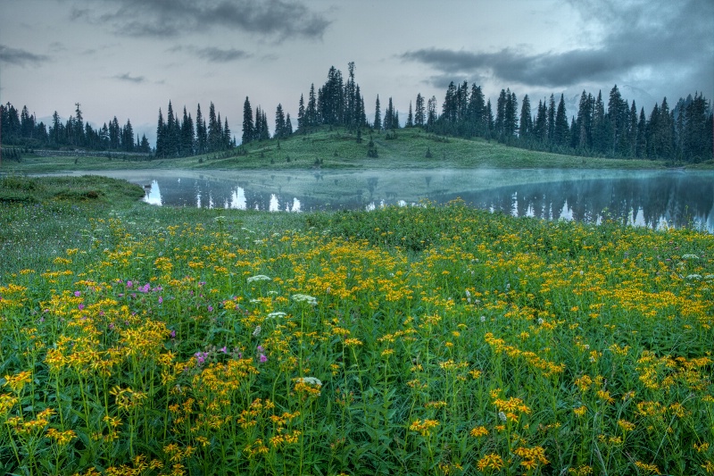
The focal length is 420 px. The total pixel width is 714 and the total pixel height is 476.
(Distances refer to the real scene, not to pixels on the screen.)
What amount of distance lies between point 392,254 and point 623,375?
23.0 feet

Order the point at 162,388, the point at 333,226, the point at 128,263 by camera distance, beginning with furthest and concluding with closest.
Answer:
the point at 333,226 > the point at 128,263 > the point at 162,388

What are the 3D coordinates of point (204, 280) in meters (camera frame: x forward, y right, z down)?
(6.96, -2.54, 0.72)

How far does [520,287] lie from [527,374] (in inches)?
148

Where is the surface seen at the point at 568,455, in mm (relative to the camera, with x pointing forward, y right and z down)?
(3902, 1984, 2030)

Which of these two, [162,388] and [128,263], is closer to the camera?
[162,388]

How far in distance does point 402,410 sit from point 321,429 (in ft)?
3.27

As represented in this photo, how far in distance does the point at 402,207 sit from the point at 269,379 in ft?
50.5

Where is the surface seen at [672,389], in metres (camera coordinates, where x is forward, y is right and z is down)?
(4.63, 3.51, 1.69)

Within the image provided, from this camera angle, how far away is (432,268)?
9305mm

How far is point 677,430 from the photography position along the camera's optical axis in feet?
13.0

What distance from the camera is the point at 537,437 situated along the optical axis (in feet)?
13.1

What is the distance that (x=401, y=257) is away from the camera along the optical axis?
396 inches

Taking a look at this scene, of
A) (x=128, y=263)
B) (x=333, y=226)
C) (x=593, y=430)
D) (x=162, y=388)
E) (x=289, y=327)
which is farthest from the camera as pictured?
(x=333, y=226)

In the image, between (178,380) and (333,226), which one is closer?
(178,380)

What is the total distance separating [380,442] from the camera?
391 cm

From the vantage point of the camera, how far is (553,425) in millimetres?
3846

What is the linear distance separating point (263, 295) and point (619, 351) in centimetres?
482

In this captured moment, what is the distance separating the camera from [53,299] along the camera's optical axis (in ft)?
14.3

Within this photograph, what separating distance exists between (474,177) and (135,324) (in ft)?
203

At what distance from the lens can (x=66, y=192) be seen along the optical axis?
27.5m

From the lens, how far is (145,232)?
47.6 feet
